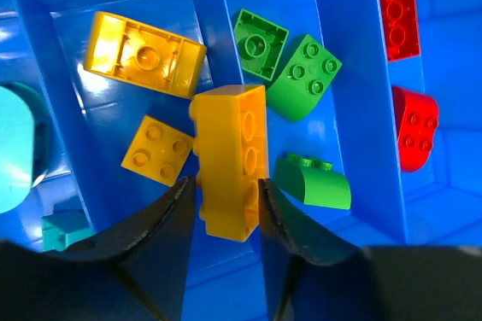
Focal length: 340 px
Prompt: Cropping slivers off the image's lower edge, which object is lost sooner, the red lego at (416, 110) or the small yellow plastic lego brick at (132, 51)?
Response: the red lego

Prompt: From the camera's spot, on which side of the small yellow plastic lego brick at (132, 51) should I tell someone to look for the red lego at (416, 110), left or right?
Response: right

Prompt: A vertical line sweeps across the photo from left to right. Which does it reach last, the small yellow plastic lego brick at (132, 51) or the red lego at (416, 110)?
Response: the red lego

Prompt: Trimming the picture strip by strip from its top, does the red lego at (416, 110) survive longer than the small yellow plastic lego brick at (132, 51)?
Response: yes

